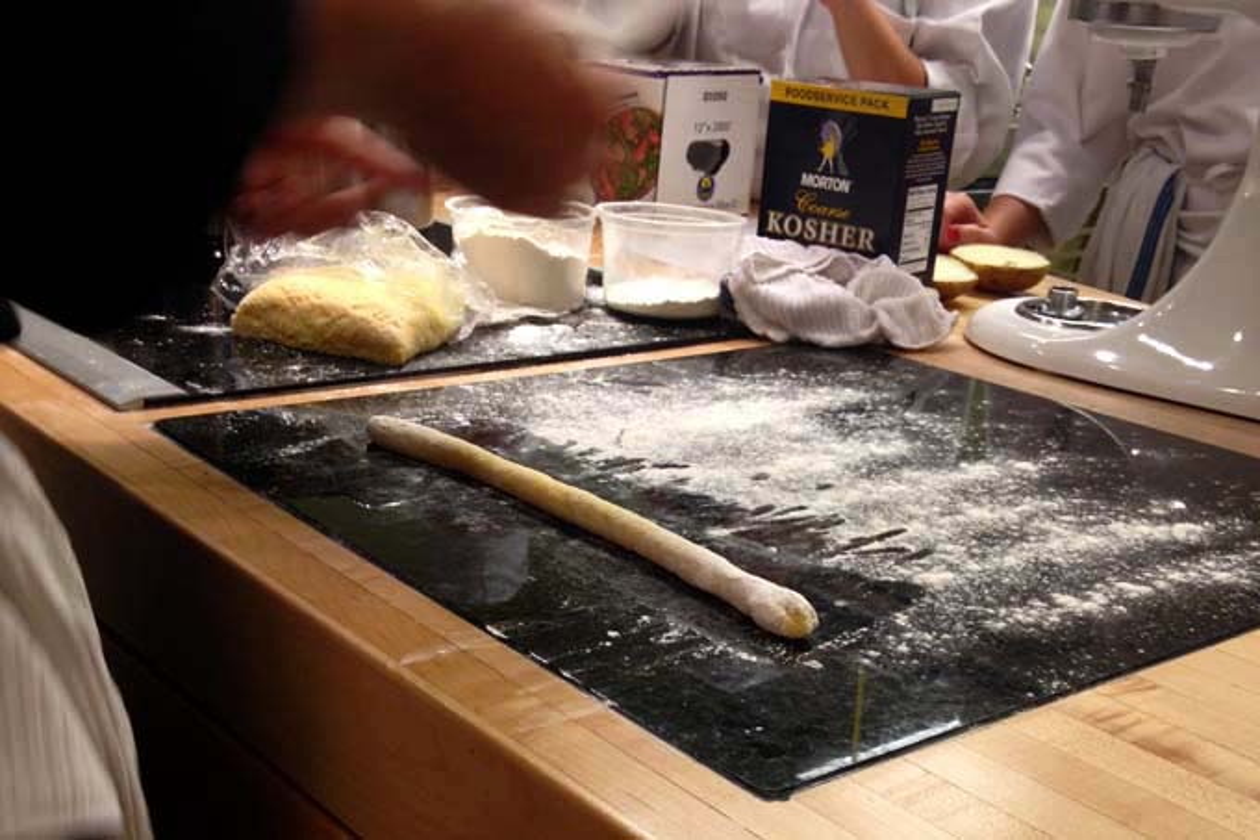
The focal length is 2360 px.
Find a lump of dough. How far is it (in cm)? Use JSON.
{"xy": [352, 312], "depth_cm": 185.2}
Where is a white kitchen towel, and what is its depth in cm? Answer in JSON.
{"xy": [832, 297], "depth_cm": 199.2}
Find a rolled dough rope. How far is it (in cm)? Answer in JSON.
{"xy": [604, 525], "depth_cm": 151.4}
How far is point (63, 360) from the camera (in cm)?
178.8
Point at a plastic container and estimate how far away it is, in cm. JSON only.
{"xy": [667, 258], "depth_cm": 204.6}
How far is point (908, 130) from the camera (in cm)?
202.8
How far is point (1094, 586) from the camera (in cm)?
149.6
